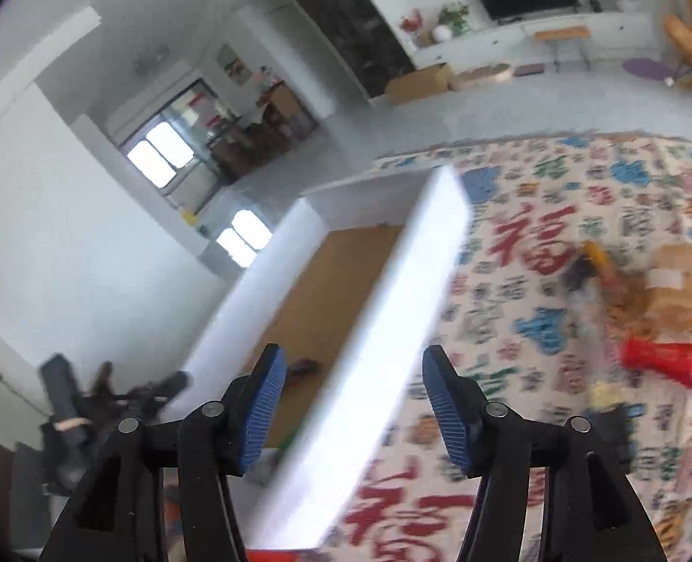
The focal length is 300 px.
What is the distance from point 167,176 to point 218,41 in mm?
2319

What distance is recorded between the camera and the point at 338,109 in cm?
382.1

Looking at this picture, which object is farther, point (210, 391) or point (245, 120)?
point (245, 120)

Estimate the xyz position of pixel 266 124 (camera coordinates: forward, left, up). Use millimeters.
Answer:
(3645, 1100, 2150)

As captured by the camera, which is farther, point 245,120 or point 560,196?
point 245,120

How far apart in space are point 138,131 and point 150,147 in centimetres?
37.0

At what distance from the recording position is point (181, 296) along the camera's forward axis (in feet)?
5.764

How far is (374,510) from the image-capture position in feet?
0.762

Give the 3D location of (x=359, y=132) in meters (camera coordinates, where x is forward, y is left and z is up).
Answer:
(2.661, -0.126, 1.434)

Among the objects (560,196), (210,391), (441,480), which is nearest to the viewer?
(441,480)

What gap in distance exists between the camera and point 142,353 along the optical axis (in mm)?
1548

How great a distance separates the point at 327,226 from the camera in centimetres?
59.5

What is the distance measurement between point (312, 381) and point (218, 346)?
182 millimetres

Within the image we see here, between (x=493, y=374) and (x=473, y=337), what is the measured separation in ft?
0.162

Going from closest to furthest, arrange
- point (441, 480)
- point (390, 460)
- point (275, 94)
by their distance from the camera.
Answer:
1. point (441, 480)
2. point (390, 460)
3. point (275, 94)

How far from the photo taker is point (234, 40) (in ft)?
10.154

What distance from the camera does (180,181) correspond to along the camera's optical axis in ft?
13.561

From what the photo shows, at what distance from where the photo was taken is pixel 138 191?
8.474 feet

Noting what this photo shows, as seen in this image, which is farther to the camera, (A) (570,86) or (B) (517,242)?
(A) (570,86)

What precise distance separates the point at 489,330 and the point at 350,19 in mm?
3323

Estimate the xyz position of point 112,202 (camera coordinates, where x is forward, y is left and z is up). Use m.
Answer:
(1.361, 1.407, 0.458)

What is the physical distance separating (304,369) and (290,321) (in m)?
0.112

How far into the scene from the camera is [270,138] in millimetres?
3794
